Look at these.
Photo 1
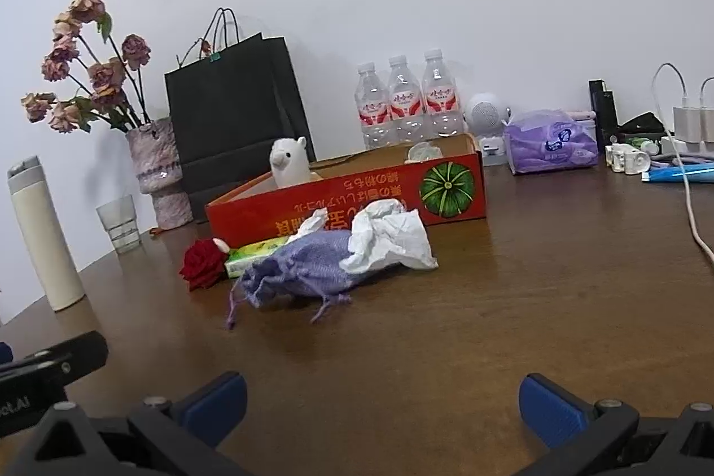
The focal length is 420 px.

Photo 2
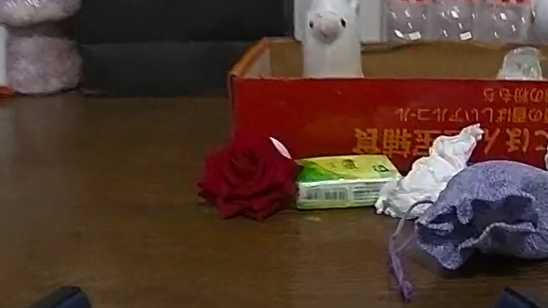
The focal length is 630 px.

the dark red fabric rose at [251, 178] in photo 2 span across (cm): 5.7
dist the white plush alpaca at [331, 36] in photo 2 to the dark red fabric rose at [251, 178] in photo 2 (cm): 19.7
